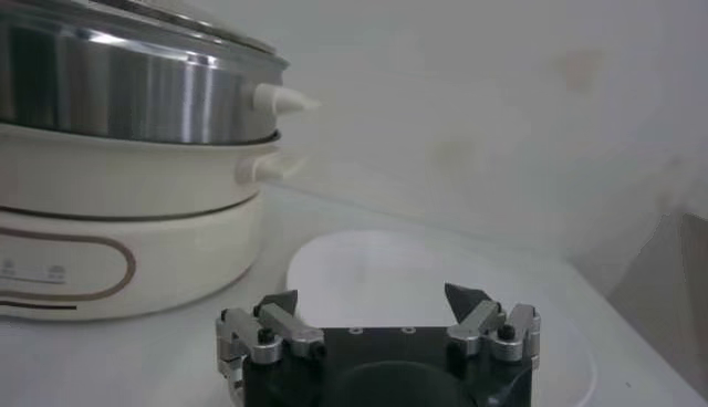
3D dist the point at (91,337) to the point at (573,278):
655 mm
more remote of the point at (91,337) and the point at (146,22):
the point at (91,337)
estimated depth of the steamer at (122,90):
228 mm
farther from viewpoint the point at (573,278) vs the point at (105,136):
the point at (573,278)
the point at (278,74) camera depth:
331 mm
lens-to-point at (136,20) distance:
218 mm
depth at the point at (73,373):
241 mm
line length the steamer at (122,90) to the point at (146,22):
44 mm
